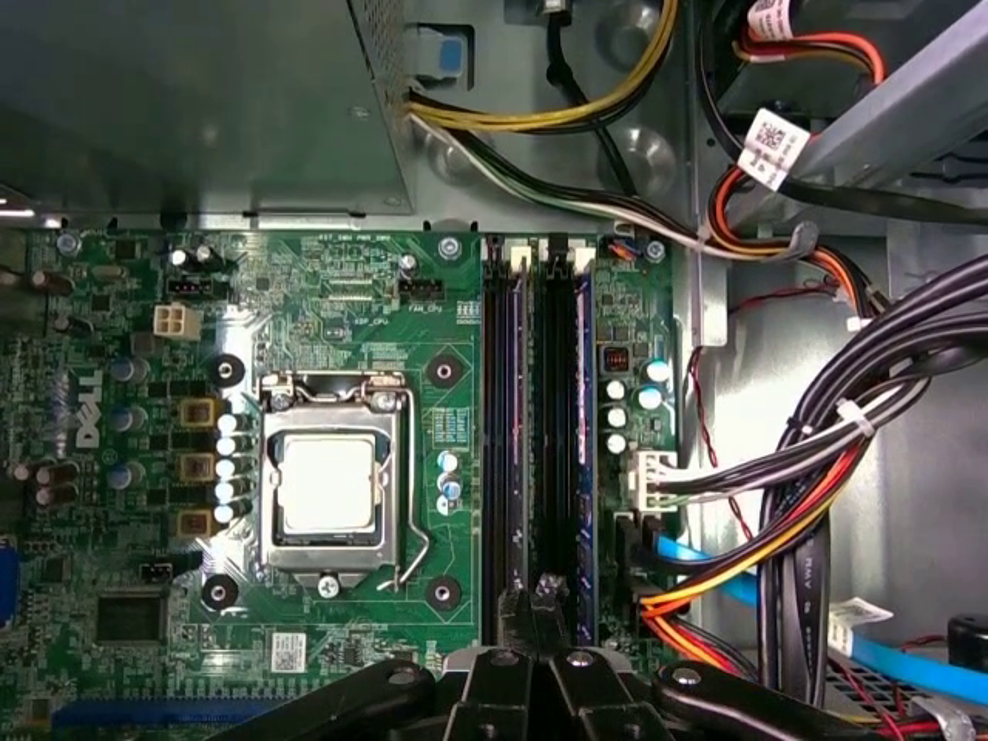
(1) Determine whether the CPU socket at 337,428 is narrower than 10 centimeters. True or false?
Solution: True
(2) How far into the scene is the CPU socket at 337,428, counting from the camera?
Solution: 0.205 meters
